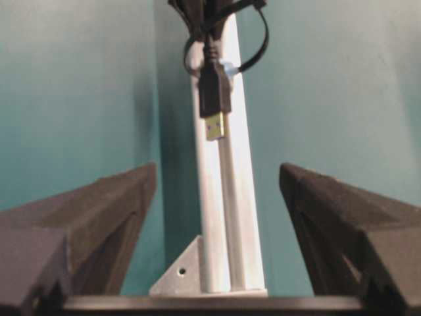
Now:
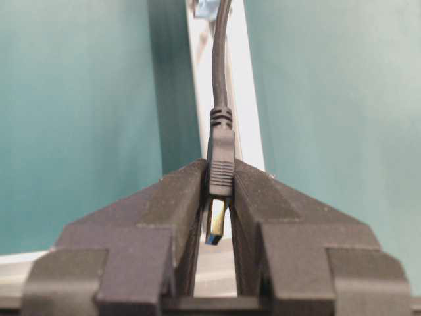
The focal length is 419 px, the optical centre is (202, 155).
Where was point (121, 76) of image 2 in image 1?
[130, 145]
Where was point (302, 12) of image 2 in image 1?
[294, 93]
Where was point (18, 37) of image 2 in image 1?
[39, 107]
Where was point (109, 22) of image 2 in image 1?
[122, 96]
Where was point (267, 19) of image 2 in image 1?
[262, 98]
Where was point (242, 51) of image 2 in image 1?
[240, 129]
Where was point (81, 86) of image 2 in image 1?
[93, 153]
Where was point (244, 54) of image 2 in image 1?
[241, 132]
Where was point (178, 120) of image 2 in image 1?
[180, 186]
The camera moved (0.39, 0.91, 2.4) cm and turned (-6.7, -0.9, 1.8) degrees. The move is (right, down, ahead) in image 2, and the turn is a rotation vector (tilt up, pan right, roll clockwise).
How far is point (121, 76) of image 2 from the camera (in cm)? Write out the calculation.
Same point in image 1: (130, 145)
Lens distortion: small
Corrected for the turn = (130, 145) rotated by (6.7, 0.9, -1.8) degrees = (135, 98)
Disparity in y = 98 - 76 = 22 px
Pixels from centre = 98 - 155 = -57 px
Depth = (focal length * move down - pixels from centre * move ahead) / disparity = (419 * 0.91 - (-57) * 2.4) / 22 = (381.29 - (-136.8)) / 22 = 518.09 / 22 = 23.5 cm
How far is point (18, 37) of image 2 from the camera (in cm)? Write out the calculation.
Same point in image 1: (39, 107)
Lens distortion: small
Corrected for the turn = (39, 107) rotated by (6.7, 0.9, -1.8) degrees = (41, 62)
Disparity in y = 62 - 37 = 25 px
Pixels from centre = 62 - 155 = -93 px
Depth = (focal length * move down - pixels from centre * move ahead) / disparity = (419 * 0.91 - (-93) * 2.4) / 25 = (381.29 - (-223.2)) / 25 = 604.49 / 25 = 24.2 cm
